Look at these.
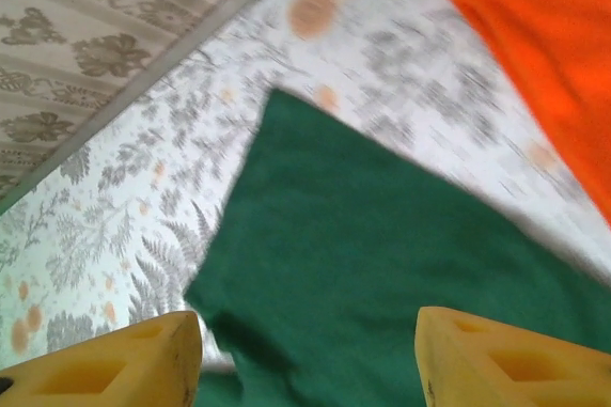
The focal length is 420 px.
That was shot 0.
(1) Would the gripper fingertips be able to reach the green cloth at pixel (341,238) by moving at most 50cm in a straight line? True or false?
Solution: True
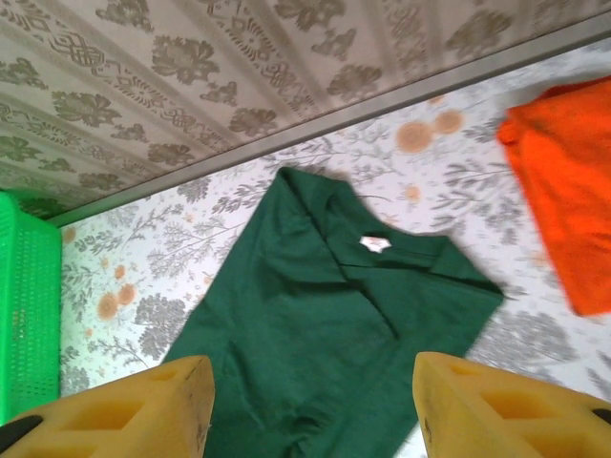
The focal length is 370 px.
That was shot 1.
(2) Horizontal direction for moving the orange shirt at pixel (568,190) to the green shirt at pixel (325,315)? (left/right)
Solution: left
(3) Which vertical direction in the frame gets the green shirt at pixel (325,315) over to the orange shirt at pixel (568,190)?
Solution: up
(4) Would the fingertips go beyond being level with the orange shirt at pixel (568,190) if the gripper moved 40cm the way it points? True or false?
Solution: True
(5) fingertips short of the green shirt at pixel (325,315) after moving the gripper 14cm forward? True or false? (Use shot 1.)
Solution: True
